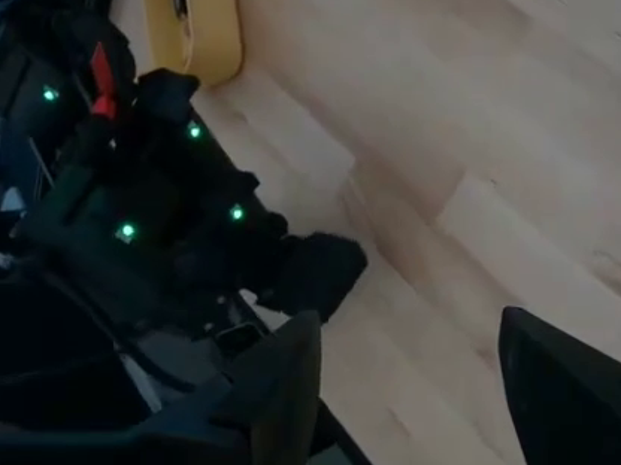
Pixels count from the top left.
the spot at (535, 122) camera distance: 0.272 metres.
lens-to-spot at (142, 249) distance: 0.248 metres.
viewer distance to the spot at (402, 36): 0.327 metres.
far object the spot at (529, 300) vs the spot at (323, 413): The spot at (323, 413).
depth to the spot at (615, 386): 0.063 metres.
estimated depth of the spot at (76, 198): 0.243 metres.
